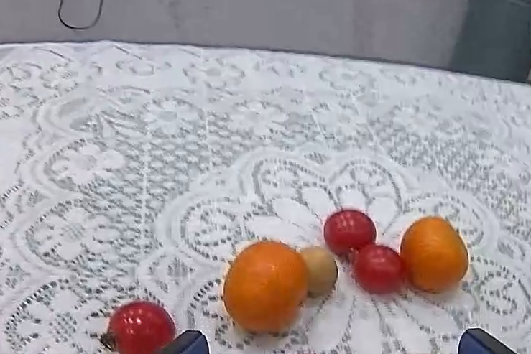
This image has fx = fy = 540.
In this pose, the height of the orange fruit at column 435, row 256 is 3.8 centimeters.
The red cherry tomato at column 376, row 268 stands 2.3 centimeters high.
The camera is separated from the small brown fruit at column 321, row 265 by 28.8 centimeters.
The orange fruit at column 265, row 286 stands 4.1 centimeters high.
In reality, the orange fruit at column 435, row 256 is 3.7 centimeters wide.
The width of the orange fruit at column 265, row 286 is 4.1 centimeters.
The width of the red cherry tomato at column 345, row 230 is 3.1 centimeters.
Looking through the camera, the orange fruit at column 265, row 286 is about 24.7 centimeters away.
